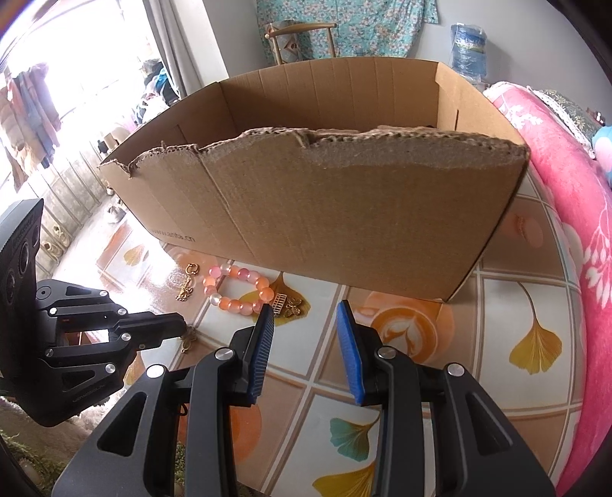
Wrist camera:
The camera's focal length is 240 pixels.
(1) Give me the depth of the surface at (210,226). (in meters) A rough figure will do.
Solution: 0.16m
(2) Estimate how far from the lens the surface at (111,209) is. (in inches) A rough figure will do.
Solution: 48in
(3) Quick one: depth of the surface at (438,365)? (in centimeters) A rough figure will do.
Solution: 11cm
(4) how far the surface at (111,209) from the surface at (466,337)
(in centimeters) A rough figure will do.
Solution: 187cm
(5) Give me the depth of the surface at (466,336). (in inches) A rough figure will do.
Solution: 5in
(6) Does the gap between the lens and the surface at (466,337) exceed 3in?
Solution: Yep
